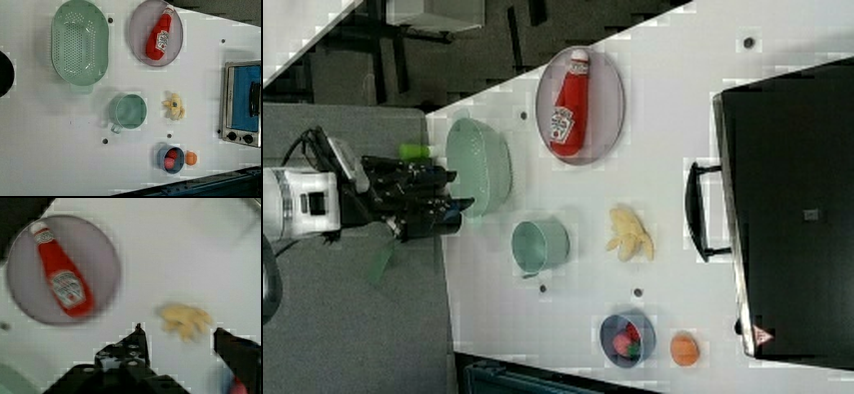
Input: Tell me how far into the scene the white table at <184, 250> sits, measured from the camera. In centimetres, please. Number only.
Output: 54.6
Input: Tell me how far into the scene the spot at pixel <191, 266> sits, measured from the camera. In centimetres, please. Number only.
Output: 54.5
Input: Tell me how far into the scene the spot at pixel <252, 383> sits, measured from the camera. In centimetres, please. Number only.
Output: 12.9
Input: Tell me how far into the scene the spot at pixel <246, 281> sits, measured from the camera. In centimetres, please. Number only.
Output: 53.0
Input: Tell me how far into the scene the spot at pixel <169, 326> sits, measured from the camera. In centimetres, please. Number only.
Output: 54.0
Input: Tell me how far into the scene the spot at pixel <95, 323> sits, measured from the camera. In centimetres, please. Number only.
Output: 53.8
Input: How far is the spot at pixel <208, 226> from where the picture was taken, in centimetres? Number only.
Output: 53.8
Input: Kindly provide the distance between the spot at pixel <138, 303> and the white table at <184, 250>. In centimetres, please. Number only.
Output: 15.4
